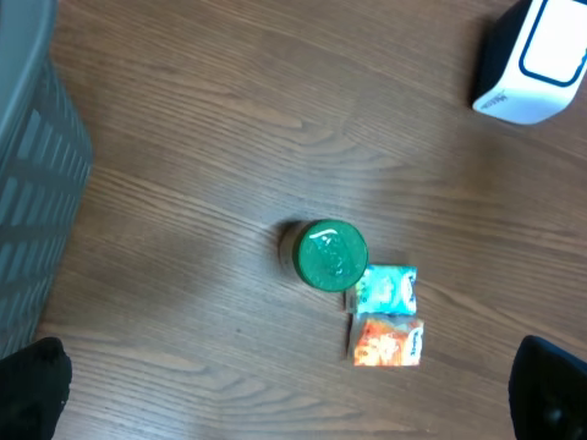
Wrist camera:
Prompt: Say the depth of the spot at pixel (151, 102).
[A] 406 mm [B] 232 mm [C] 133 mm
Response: [A] 406 mm

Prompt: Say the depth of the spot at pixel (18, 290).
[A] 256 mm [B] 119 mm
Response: [A] 256 mm

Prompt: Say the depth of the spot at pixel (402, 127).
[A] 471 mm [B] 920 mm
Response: [A] 471 mm

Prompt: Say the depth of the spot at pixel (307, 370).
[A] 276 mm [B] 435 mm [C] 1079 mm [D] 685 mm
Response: [B] 435 mm

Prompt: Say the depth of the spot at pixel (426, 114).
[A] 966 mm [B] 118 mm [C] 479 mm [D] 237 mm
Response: [C] 479 mm

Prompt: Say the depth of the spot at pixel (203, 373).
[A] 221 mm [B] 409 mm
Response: [B] 409 mm

